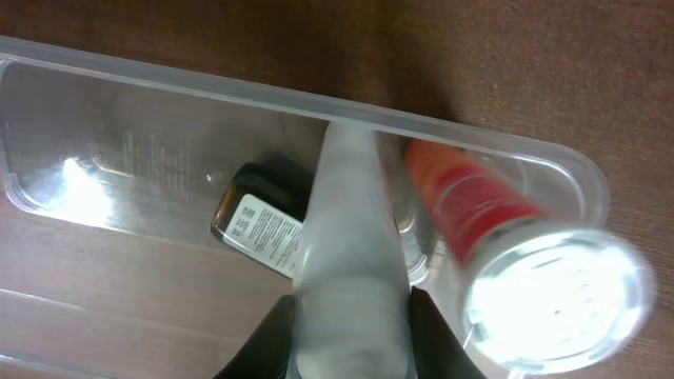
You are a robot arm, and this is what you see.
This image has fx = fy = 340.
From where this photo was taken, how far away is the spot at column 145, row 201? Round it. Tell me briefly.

Maybe 23 cm.

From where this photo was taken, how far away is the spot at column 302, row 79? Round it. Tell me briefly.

Maybe 20 cm.

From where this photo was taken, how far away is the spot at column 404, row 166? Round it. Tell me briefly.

Maybe 20 cm.

